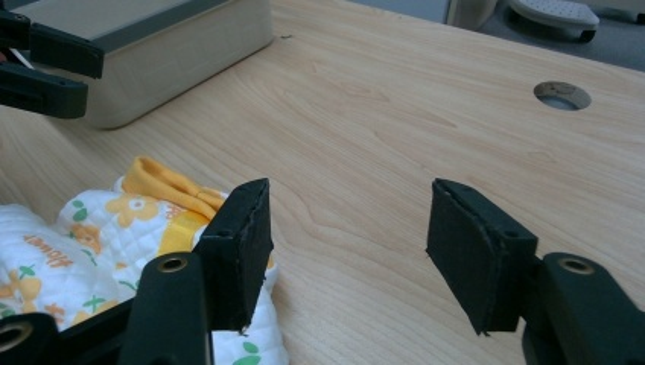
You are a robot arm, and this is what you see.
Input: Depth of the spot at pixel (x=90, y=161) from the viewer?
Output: 30.8 cm, roughly.
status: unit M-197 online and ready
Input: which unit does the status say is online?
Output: M-197
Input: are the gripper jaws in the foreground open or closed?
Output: open
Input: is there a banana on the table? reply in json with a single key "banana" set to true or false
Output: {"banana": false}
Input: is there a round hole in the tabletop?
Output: yes, there is
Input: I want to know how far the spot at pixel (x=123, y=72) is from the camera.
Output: Close to 30.8 cm.
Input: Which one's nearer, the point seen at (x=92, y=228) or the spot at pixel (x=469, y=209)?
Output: It looks like the spot at pixel (x=469, y=209) is nearer.
